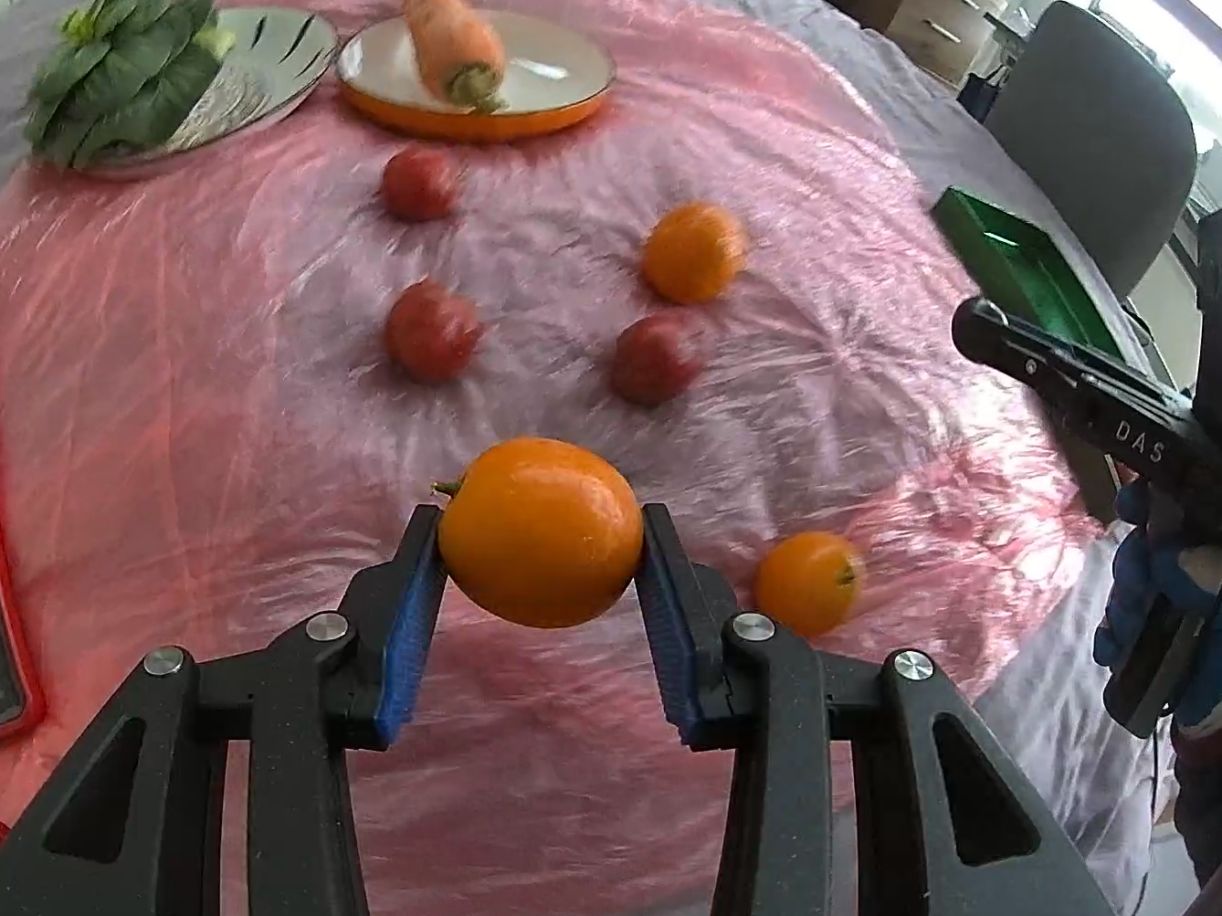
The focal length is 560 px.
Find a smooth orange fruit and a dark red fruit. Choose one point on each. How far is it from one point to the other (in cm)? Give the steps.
Smooth orange fruit: at (540, 535), depth ~ 9.4 cm
Dark red fruit: at (433, 330), depth ~ 17.9 cm
Difference across the image ~ 5.4 cm
Depth difference = 17.9 - 9.4 = 8.5 cm
Straight-line distance = sqrt(difference across the image**2 + depth difference**2) = sqrt(5.4**2 + 8.5**2) = 10.1 cm
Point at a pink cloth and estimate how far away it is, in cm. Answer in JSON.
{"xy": [210, 441], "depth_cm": 15.4}
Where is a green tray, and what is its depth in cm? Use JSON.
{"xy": [1012, 271], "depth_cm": 30.0}
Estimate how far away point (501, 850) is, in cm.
10.7
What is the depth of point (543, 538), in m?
0.09
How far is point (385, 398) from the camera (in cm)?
18.0
